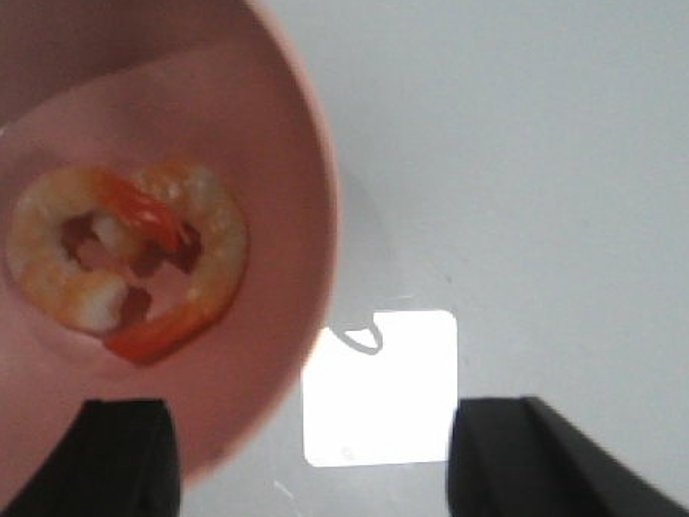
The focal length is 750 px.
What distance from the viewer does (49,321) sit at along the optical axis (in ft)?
0.669

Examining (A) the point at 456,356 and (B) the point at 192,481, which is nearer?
(B) the point at 192,481

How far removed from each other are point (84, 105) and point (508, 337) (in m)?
0.141

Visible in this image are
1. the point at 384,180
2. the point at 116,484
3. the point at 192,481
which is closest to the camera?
the point at 116,484

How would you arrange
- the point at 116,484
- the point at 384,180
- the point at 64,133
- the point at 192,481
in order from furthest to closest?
the point at 384,180 > the point at 64,133 > the point at 192,481 > the point at 116,484

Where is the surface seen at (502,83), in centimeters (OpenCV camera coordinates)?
(4.6, -5.2, 22.6)

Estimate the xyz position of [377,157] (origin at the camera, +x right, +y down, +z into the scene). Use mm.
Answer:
(10, -30, 223)

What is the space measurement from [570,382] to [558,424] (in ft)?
0.464

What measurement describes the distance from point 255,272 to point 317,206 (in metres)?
0.037

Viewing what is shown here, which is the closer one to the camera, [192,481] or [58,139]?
[192,481]

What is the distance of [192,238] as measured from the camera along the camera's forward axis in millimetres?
200

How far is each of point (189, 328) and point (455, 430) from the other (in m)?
0.106

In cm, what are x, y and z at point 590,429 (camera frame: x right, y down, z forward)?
(7.7, 5.3, 24.3)

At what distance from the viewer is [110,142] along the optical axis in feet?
0.649

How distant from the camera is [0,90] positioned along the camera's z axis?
19.1 centimetres

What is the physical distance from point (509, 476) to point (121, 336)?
13.5 cm

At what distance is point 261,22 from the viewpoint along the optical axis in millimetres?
156

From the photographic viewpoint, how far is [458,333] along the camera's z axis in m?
0.233

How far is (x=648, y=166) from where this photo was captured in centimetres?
23.5

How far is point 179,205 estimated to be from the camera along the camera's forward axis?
19.7 cm

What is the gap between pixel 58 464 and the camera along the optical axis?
9.0cm

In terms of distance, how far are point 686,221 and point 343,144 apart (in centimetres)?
10.8

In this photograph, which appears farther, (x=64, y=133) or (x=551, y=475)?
(x=64, y=133)
